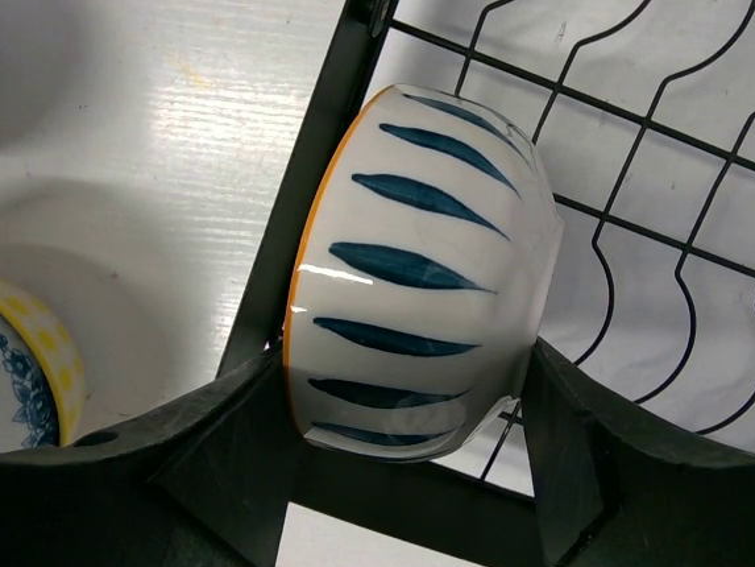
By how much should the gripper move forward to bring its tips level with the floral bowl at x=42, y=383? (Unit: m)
Looks like 0.007 m.

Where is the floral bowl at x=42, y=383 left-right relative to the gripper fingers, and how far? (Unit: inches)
Roughly 5.3 in left.

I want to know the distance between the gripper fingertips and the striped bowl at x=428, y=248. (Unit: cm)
roughly 4.8 cm

